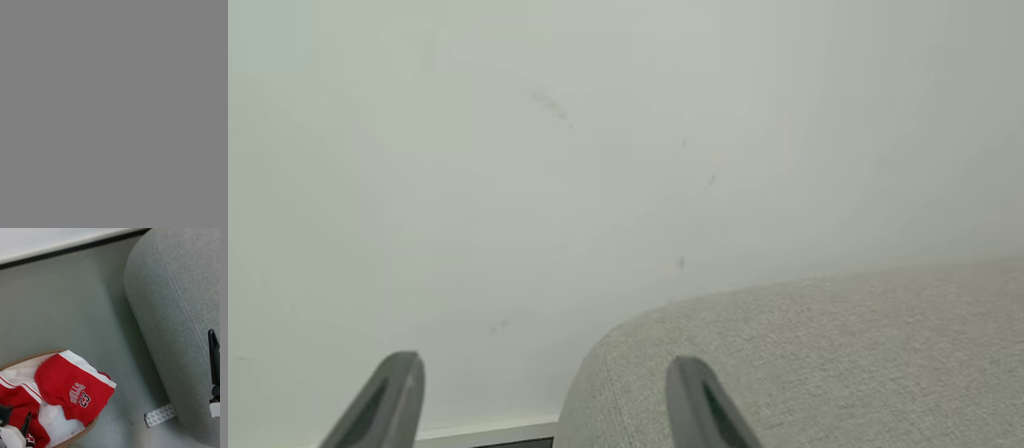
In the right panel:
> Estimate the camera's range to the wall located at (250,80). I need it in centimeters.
Its depth is about 52.1 cm.
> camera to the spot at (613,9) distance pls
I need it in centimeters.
Approximately 57.4 cm.
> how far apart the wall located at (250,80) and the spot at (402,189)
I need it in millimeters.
~155 mm
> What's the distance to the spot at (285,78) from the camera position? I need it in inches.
Somewhere near 20.8 in.
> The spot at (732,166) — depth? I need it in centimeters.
Around 65.2 cm.
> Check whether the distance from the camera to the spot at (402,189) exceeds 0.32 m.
yes
